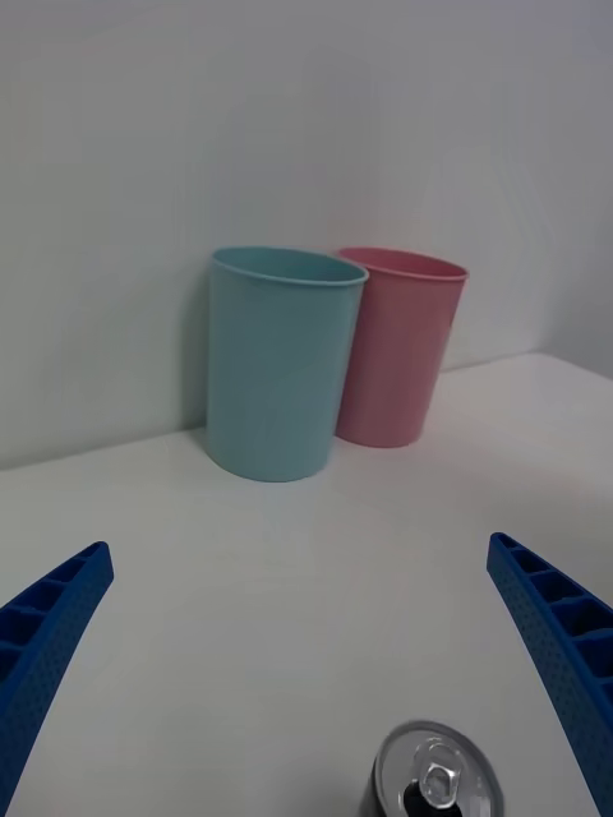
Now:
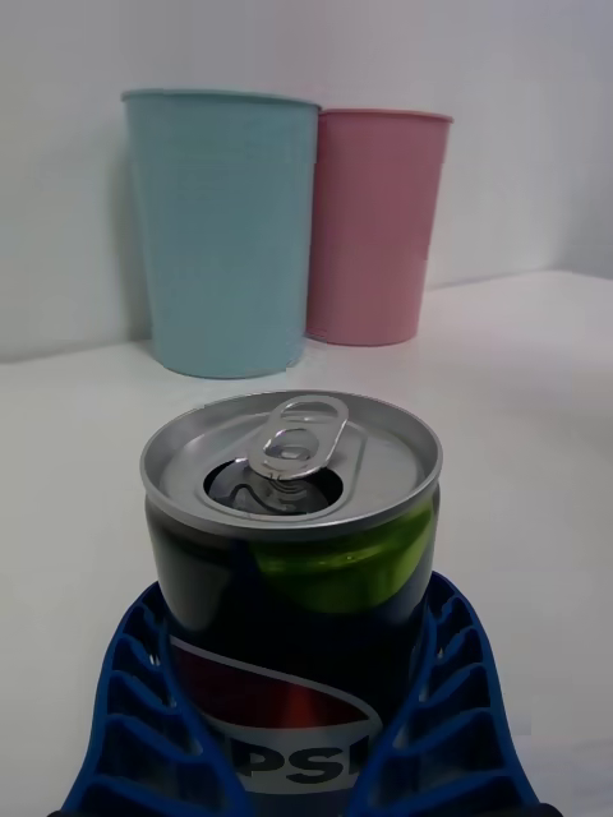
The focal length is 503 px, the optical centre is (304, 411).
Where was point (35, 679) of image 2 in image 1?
[183, 768]
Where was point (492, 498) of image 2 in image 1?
[482, 621]
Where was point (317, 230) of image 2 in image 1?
[350, 355]
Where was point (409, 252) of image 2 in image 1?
[423, 376]
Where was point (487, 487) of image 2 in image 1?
[478, 610]
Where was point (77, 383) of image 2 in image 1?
[148, 479]
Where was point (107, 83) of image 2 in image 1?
[192, 235]
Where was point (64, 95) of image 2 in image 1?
[157, 246]
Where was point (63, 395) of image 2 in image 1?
[139, 492]
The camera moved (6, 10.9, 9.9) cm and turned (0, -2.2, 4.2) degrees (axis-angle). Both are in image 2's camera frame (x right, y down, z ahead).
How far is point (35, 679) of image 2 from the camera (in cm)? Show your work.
Same point in image 1: (183, 768)
Lens distortion: small
Corrected for the turn = (183, 768) rotated by (0, 2.2, -4.2) degrees = (229, 772)
Disparity in x = 229 - 35 = 194 px
Pixels from centre = 229 - 304 = -75 px
Depth = (focal length × move right - pixels from centre × move ahead) / disparity = (503 × 6 - (-75) × 9.9) / 194 = (3018 - (-742.5)) / 194 = 3760.5 / 194 = 19.4 cm
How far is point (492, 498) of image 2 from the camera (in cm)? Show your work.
Same point in image 1: (482, 621)
Lens distortion: small
Corrected for the turn = (482, 621) rotated by (0, 2.2, -4.2) degrees = (519, 610)
Disparity in y = 610 - 498 = 112 px
Pixels from centre = 610 - 411 = 199 px
Depth = (focal length × move down - pixels from centre × move ahead) / disparity = (503 × 10.9 - 199 × 9.9) / 112 = (5482.7 - 1970.1) / 112 = 3512.6 / 112 = 31.4 cm
